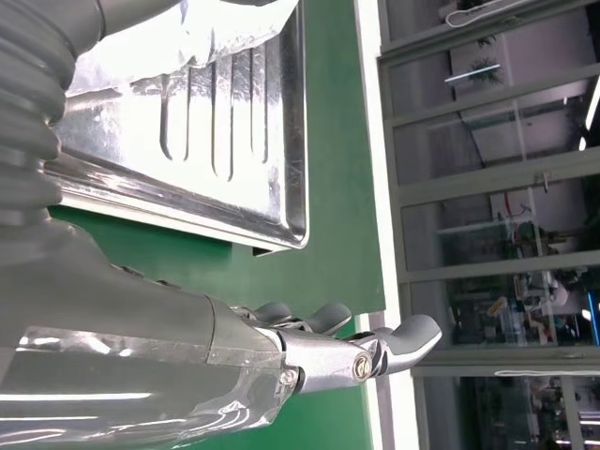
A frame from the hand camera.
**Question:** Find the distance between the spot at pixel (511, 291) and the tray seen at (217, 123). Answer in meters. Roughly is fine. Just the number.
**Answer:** 2.8

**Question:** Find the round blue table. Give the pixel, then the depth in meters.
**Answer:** not in frame

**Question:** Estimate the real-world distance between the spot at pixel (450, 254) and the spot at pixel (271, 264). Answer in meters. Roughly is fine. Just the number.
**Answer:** 2.6

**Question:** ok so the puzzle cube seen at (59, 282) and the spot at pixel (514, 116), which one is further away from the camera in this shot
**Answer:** not in this picture

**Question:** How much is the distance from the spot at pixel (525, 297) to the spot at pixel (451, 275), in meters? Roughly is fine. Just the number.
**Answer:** 0.5

